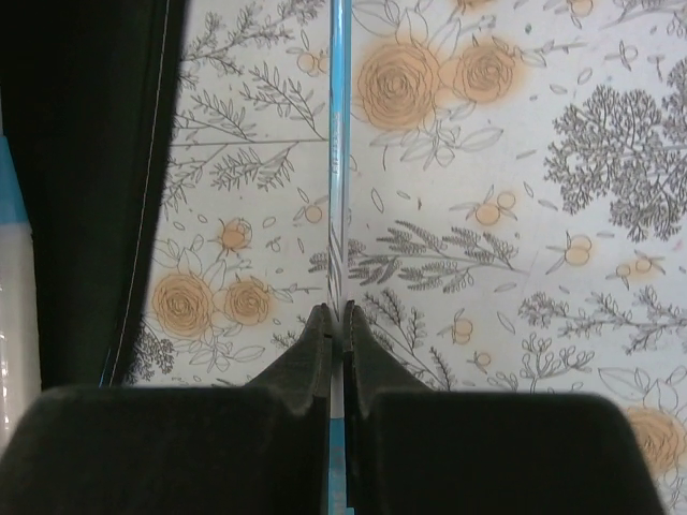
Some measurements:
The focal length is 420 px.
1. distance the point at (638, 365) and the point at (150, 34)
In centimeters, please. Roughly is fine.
Approximately 30 cm.
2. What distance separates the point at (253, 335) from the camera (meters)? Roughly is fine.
It's about 0.24 m away.
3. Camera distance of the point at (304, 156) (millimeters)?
About 221 mm from the camera.
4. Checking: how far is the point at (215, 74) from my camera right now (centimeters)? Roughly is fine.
22 cm from the camera.
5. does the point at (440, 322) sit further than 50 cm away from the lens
No
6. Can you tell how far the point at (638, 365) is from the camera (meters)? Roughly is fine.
Close to 0.21 m.
